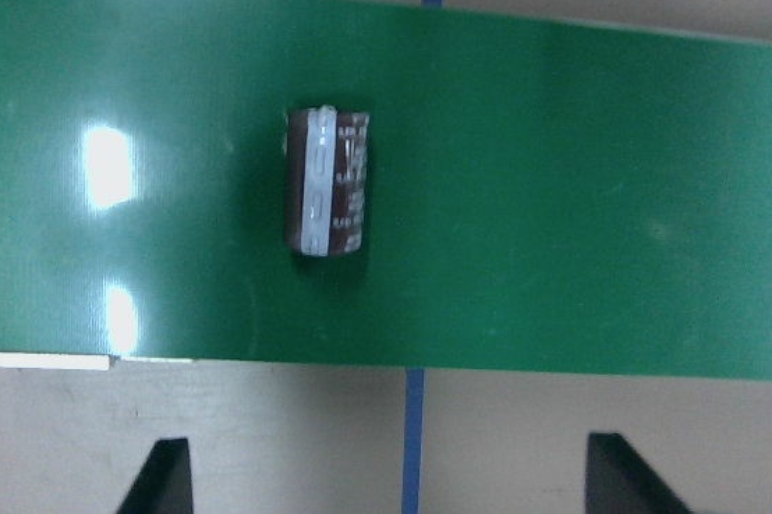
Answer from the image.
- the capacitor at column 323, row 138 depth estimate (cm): 24
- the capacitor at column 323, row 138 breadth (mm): 30
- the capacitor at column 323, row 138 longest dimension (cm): 6
